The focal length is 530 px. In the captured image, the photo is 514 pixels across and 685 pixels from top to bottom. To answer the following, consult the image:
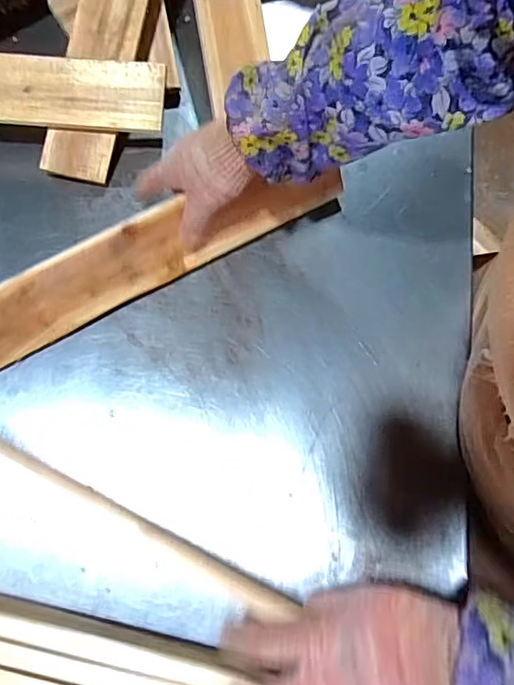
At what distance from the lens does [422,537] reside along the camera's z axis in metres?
0.53

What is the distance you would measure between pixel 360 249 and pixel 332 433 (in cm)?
20.2

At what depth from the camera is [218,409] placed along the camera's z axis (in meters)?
0.55

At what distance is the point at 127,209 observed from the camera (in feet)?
1.96

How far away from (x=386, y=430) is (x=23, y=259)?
1.409ft

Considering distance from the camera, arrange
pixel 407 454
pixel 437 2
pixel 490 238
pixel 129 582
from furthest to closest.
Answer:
pixel 490 238 → pixel 407 454 → pixel 129 582 → pixel 437 2

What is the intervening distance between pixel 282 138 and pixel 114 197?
245mm

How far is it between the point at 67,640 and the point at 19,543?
0.12 m

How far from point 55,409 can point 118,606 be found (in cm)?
18.8

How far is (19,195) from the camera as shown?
0.60m

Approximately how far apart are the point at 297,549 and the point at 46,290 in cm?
34.1

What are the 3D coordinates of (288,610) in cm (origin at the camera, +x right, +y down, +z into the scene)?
(2.1, 20.0, 42.8)

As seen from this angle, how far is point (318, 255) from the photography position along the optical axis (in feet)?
1.95

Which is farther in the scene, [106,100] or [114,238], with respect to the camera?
[106,100]

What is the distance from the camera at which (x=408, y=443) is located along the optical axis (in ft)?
1.80

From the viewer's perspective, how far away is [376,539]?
0.52 metres

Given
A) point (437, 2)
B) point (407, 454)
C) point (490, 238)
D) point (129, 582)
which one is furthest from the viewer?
point (490, 238)

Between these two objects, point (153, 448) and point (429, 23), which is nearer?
point (429, 23)

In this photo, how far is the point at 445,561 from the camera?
0.52 m

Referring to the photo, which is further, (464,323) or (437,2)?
(464,323)

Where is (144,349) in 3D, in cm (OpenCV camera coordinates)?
(-11.9, 0.6, 55.4)

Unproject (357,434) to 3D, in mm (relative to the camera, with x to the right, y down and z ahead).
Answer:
(96, 87, 545)

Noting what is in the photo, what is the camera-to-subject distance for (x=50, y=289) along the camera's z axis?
506 millimetres
